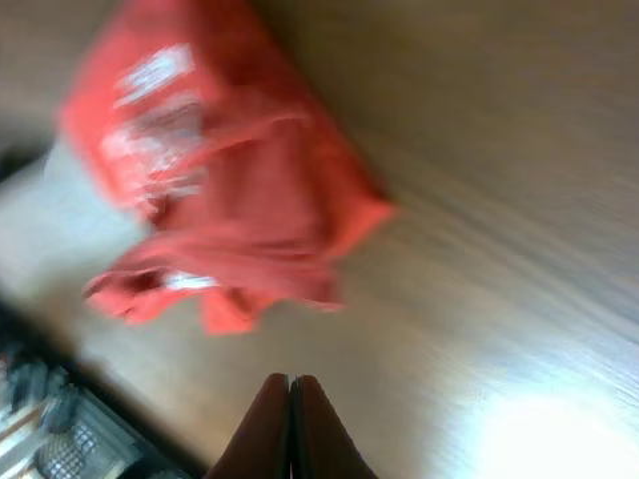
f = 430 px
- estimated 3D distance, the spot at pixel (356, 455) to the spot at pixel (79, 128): 31.1 cm
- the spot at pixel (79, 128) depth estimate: 29.3 cm
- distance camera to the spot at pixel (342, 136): 26.8 cm
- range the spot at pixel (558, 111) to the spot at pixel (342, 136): 11.5 cm
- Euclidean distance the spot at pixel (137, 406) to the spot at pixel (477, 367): 33.9 cm
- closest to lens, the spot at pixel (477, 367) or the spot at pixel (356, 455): The spot at pixel (356, 455)
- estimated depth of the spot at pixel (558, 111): 22.4 cm
